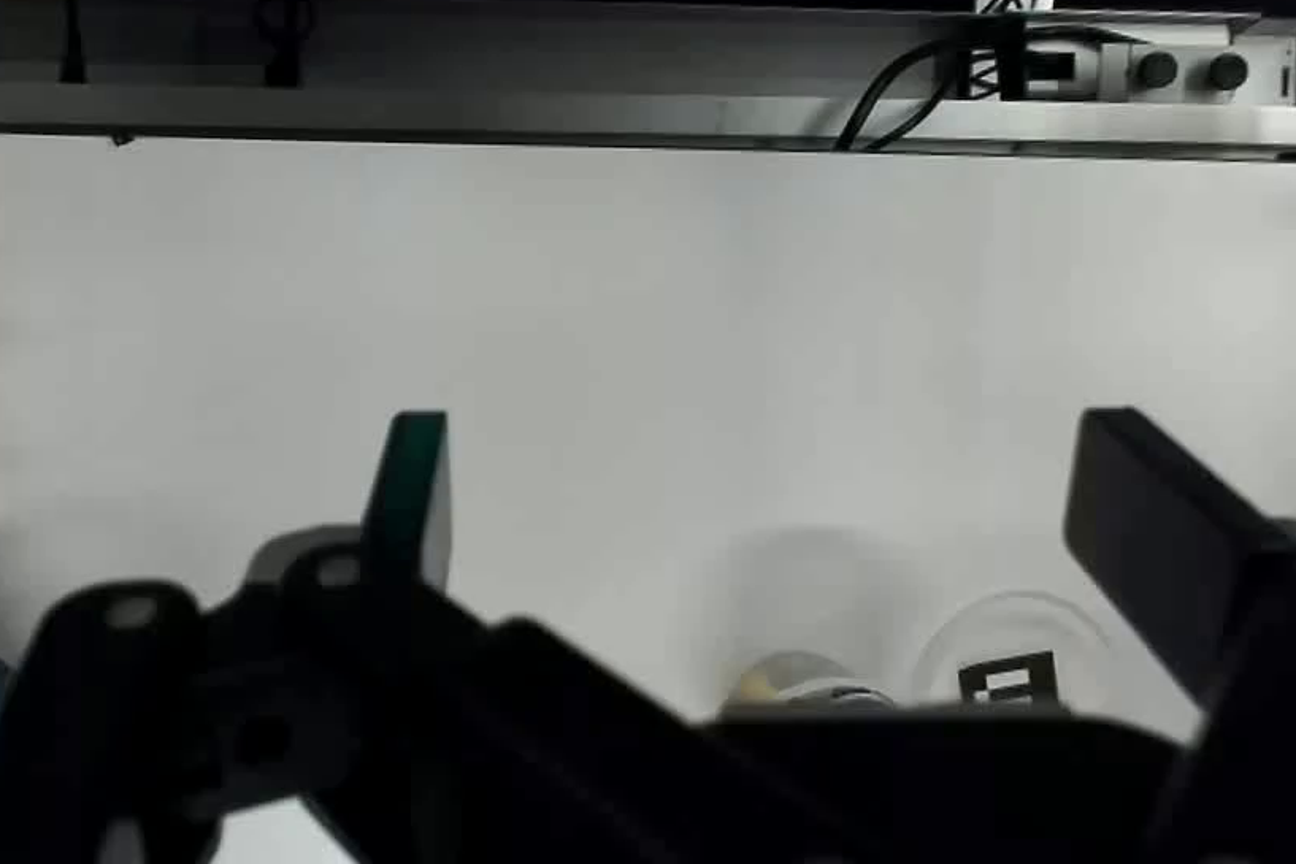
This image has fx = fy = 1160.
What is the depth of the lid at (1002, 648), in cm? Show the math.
True size: about 10.3 cm
Edge pixels: (927, 644), (1110, 654)
Apparent size = sqrt((1110 - 927)^2 + (654 - 644)^2) = 183 px
Distance = focal length * true size / apparent size = 1160 * 10.3 / 183 = 65.3 cm
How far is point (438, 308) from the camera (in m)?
0.610
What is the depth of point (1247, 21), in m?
0.840
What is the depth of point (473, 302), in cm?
61.1
